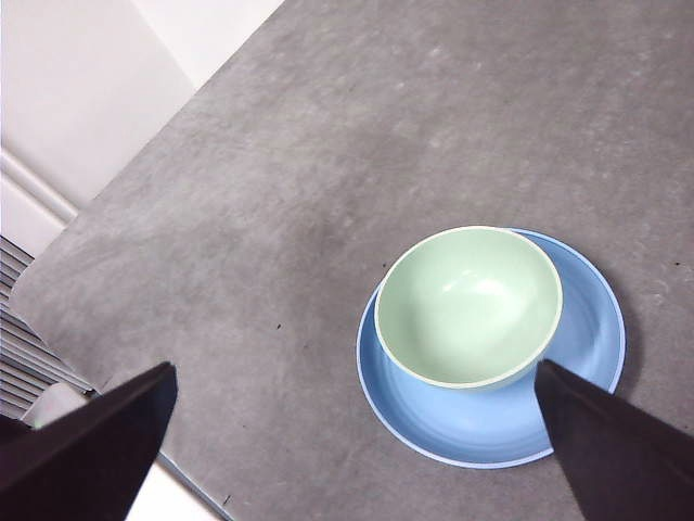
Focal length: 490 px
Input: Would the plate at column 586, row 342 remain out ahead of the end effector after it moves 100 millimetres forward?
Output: Yes.
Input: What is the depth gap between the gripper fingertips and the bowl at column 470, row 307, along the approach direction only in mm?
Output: The bowl at column 470, row 307 is 263 millimetres ahead.
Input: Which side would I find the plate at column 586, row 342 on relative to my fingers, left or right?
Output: Pretty sure it's right.
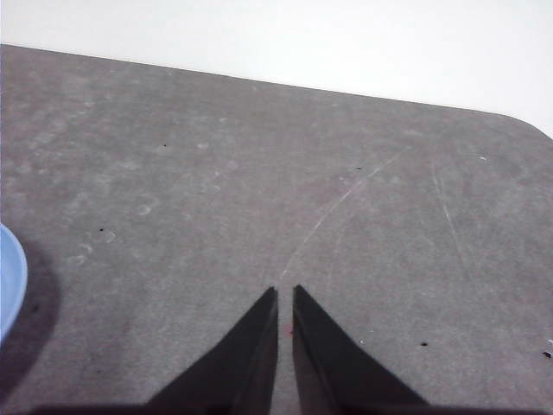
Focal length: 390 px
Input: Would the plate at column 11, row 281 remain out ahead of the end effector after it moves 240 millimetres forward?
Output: No.
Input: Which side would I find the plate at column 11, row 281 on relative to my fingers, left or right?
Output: Pretty sure it's left.
